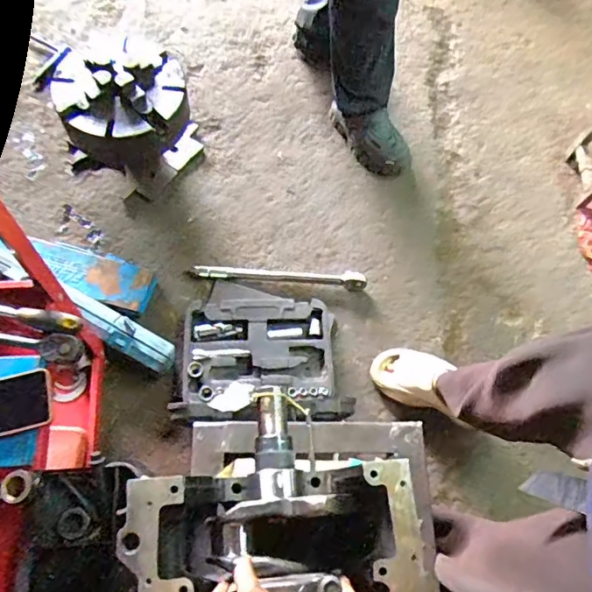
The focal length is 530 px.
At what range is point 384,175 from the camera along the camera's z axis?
1480 mm

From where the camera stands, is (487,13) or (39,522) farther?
(487,13)

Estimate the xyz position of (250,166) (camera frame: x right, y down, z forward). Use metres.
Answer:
(-0.126, -0.354, 1.462)

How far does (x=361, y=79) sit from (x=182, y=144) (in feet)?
1.655

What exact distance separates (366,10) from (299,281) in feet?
2.186

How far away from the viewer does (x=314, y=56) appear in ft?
5.334

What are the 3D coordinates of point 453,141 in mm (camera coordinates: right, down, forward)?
(461, -454, 1564)

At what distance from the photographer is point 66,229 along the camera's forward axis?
1338 mm

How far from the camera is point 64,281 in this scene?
1209 millimetres

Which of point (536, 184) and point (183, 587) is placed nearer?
point (183, 587)

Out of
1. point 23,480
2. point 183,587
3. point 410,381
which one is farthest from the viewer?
point 410,381

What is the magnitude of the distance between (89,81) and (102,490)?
0.882 m

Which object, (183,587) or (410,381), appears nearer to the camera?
(183,587)

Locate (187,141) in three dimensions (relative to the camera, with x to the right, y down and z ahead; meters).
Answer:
(-0.287, -0.410, 1.413)

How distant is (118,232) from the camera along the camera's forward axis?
1.335 meters

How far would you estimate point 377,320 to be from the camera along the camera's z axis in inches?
51.76

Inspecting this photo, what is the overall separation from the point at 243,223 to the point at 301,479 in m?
0.896

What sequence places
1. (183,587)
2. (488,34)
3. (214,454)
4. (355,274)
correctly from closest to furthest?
(183,587) < (214,454) < (355,274) < (488,34)

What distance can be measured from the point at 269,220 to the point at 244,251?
11.9 cm

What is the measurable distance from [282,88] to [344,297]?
0.686 metres

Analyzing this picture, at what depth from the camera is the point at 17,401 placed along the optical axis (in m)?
0.743

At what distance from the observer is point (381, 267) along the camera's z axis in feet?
4.486

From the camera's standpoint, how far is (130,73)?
1.173 m
